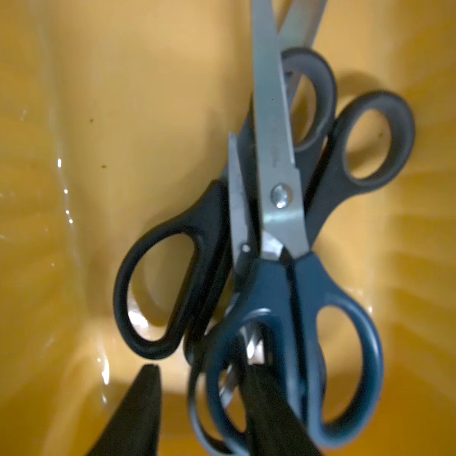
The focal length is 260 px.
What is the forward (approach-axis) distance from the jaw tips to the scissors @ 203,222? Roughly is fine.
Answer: About 1 in.
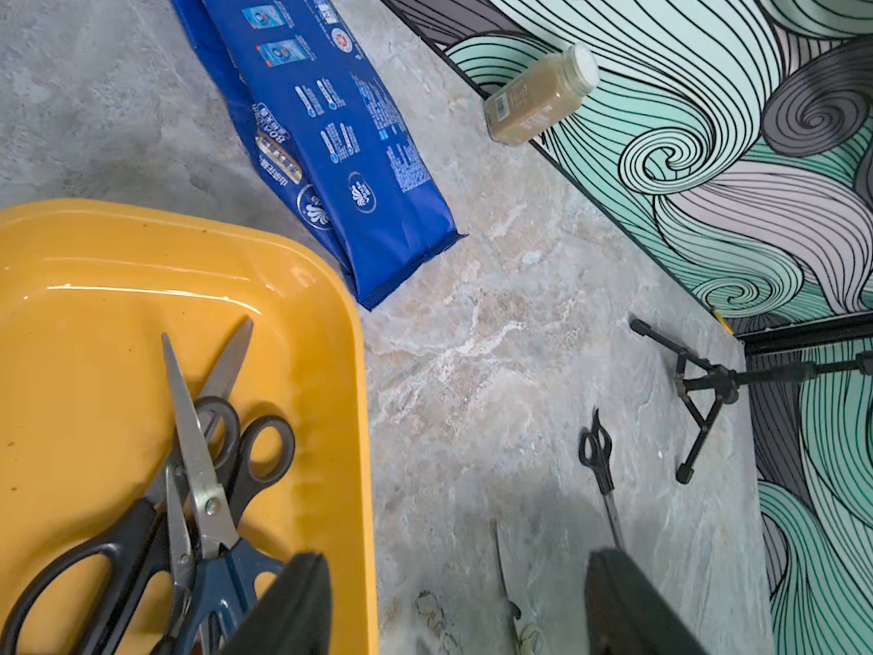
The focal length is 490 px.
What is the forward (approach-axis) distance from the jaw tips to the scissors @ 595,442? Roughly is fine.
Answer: About 12 in.
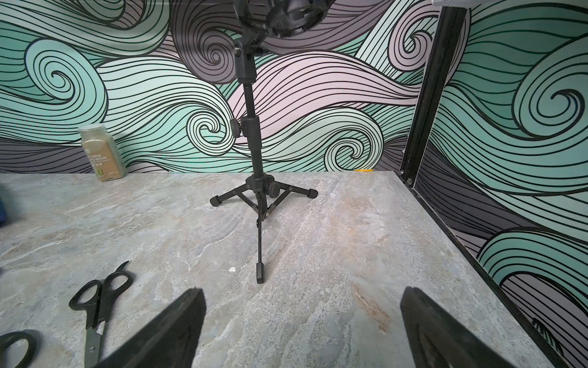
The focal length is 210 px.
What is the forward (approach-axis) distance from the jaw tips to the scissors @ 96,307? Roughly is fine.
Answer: About 3 in.
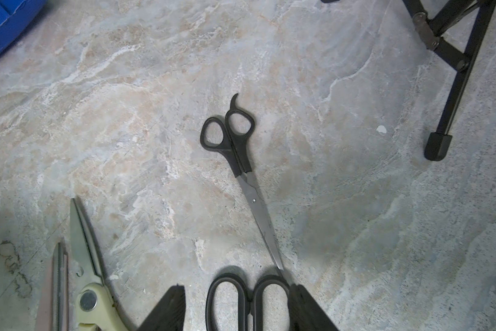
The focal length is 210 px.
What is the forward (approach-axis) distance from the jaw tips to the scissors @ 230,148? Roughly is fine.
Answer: About 5 in.
